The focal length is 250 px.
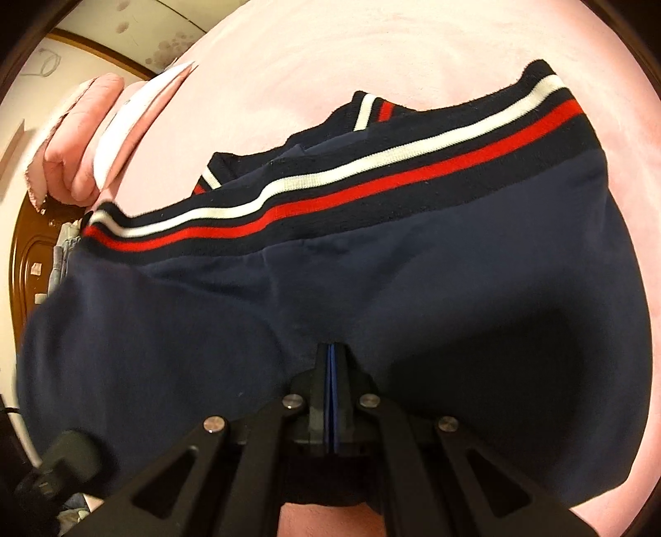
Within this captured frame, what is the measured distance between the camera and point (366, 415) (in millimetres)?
81

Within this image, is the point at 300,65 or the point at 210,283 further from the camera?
the point at 300,65

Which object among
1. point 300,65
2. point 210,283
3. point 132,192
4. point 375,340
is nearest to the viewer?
point 375,340

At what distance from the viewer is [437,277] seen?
124mm

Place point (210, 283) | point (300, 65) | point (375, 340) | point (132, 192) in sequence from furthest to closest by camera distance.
point (132, 192) → point (300, 65) → point (210, 283) → point (375, 340)

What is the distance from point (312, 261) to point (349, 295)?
0.03m

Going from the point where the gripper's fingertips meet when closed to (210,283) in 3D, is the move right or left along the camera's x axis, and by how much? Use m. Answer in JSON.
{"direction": "left", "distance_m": 0.082}

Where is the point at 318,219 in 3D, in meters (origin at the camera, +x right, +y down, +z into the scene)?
(-0.007, -0.038, 0.147)

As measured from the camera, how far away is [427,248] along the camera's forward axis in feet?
0.43

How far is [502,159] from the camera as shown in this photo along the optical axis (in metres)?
0.12

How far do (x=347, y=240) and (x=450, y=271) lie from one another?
0.06m

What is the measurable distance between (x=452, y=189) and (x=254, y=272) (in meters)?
0.13

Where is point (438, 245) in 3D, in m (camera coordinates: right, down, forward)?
(0.060, -0.021, 0.130)

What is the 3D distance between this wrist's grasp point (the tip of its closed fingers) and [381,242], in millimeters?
66

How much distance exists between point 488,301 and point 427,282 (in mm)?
34

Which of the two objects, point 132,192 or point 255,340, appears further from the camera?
point 132,192

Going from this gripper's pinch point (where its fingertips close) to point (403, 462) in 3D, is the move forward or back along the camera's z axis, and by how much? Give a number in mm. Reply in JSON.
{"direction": "back", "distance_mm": 74}

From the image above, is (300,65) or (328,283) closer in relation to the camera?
(328,283)

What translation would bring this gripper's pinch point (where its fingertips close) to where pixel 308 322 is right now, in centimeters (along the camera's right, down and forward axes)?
(-1.3, -1.5, 0.9)

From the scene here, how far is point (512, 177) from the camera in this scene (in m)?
0.12

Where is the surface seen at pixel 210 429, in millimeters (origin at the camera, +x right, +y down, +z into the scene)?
(-39, 47, 66)

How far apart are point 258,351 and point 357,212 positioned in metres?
0.10

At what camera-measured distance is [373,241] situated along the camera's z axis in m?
0.14

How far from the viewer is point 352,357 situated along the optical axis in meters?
0.13

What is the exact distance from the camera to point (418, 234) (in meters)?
0.13

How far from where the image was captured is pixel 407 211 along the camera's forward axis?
13.6 centimetres
